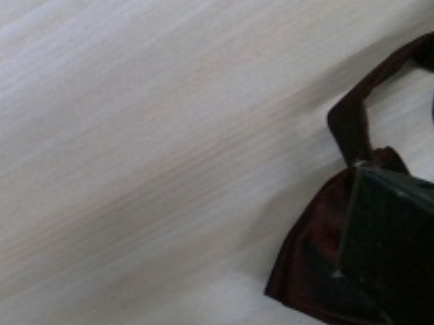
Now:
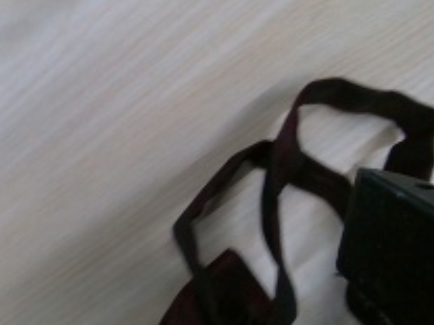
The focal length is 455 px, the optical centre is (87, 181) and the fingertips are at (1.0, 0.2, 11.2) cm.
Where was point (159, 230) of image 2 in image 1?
[311, 118]
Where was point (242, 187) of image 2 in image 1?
[411, 81]
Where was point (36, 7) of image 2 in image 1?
out of view
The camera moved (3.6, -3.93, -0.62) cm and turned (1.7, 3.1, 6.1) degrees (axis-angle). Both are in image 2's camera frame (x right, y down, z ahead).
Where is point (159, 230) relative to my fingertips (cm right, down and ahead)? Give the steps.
Match in image 1: (311, 118)
Lens distortion: small
Without the rotation = (311, 118) rotated by (-1.7, -3.1, -6.1) degrees = (273, 112)
Shift in y = 112 - 230 = -118 px
Pixels from centre = 112 - 181 = -69 px
Depth = (focal length * move down - pixels from centre * move ahead) / shift = (455 * (-3.93) - (-69) * (-0.62)) / (-118) = (-1788.15 - 42.78) / (-118) = -1830.93 / (-118) = 15.5 cm
Right of the camera = (x - centre x) * depth / focal length = (159 - 87) * 15.5 / 455 = 2.5 cm
Down from the camera = (y - centre y) * depth / focal length = (230 - 181) * 15.5 / 455 = 1.7 cm
Offset = (right, down, depth) - fingertips = (2.5, 1.7, 15.5) - (1.0, 0.2, 11.2) = (1.5, 1.5, 4.3) cm
Between the fingers? no
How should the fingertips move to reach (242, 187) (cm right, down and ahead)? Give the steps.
Match in image 1: (411, 81)
Lens distortion: small
Without the rotation = (411, 81) rotated by (-1.7, -3.1, -6.1) degrees = (362, 67)
Shift in x = 362 - 242 = 120 px
Pixels from centre = 362 - 87 = 275 px
Depth = (focal length * move right - pixels from centre * move ahead) / shift = (455 * 3.6 - 275 * (-0.62)) / 120 = (1638 - (-170.5)) / 120 = 1808.5 / 120 = 15.1 cm
Right of the camera = (x - centre x) * depth / focal length = (242 - 87) * 15.1 / 455 = 5.1 cm
Down from the camera = (y - centre y) * depth / focal length = (187 - 181) * 15.1 / 455 = 0.2 cm
Offset = (right, down, depth) - fingertips = (5.1, 0.2, 15.1) - (1.0, 0.2, 11.2) = (4.1, 0.0, 3.9) cm
Between the fingers? no
